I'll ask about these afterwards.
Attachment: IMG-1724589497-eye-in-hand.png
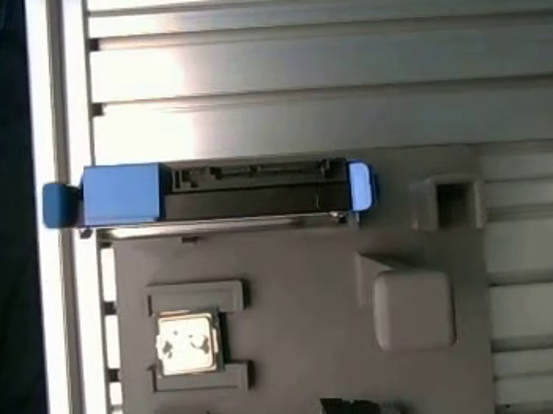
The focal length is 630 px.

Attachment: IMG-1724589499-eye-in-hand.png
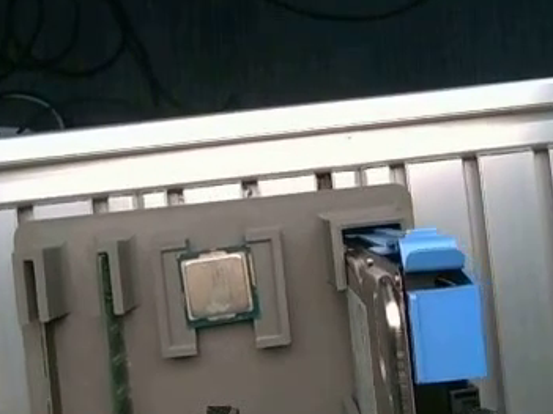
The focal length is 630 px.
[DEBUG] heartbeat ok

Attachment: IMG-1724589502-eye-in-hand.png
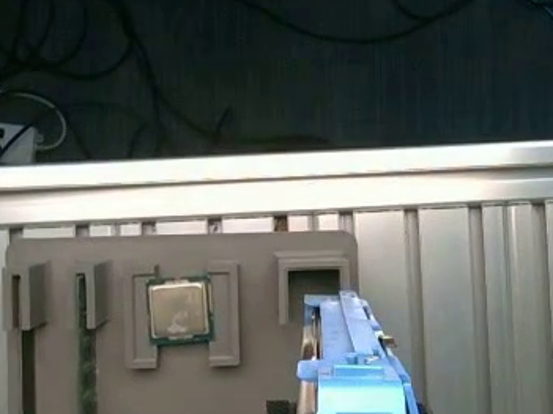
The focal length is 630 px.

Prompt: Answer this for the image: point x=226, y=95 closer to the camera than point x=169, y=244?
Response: no

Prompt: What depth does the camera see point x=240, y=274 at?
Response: Roughly 37.1 centimeters.

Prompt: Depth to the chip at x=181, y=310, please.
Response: Roughly 36.1 centimeters.

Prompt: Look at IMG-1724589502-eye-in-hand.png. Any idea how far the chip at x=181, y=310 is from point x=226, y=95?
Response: Estimated: 92.8 centimeters.

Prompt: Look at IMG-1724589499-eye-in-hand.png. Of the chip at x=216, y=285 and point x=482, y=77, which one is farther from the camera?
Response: Farther: point x=482, y=77

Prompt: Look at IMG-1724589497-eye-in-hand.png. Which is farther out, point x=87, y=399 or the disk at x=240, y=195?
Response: Point x=87, y=399.

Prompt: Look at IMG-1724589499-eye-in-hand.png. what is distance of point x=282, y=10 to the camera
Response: It's about 116.4 centimeters away.

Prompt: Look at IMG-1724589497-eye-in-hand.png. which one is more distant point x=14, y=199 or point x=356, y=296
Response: That would be point x=14, y=199.

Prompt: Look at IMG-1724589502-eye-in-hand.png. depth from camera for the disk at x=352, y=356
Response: About 15.0 centimeters from the camera.

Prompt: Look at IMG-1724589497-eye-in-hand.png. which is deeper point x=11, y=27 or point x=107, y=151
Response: Farther: point x=11, y=27

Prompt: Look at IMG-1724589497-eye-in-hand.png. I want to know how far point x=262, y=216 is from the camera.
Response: The depth is 22.2 centimeters.

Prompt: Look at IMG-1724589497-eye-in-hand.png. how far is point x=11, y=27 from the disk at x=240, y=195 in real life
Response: Just about 117.8 centimeters.

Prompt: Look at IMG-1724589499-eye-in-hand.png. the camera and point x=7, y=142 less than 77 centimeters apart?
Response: yes

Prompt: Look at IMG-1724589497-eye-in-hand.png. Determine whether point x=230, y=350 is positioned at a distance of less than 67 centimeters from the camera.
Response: yes

